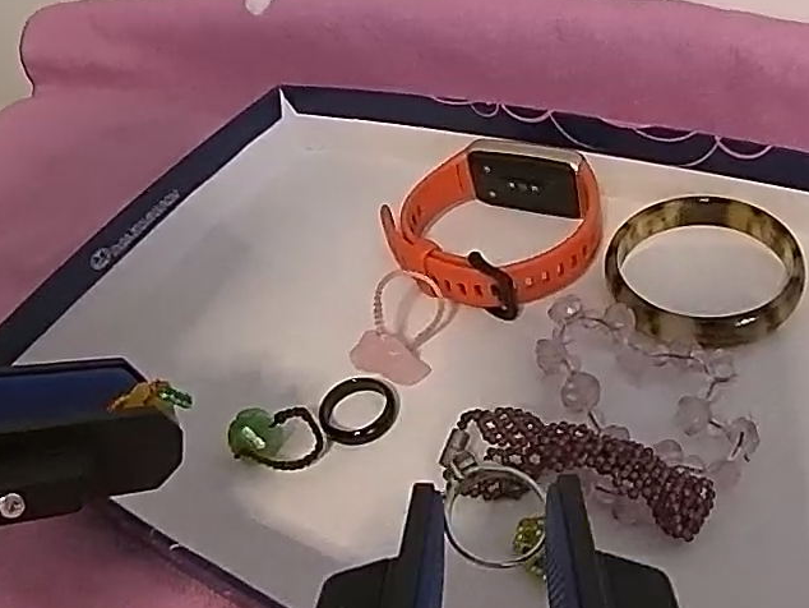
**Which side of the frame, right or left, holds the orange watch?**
right

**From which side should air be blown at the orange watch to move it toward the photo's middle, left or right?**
right

